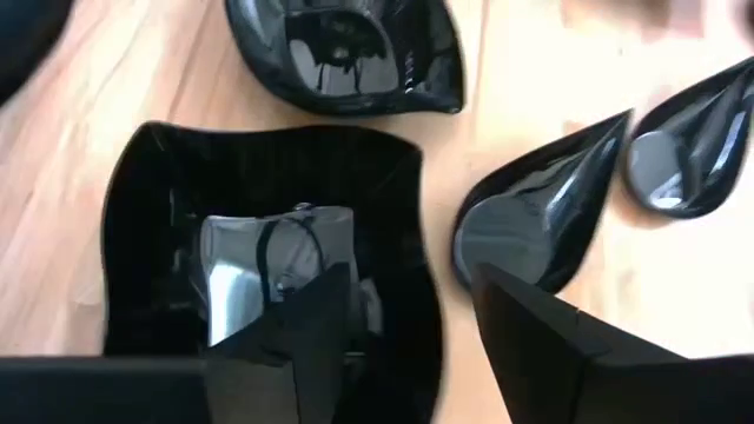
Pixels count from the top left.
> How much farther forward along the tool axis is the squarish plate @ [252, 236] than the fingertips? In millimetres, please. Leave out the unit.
17
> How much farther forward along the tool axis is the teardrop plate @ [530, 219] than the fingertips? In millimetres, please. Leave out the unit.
43
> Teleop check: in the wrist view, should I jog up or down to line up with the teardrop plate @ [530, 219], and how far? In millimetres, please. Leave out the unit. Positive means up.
+3
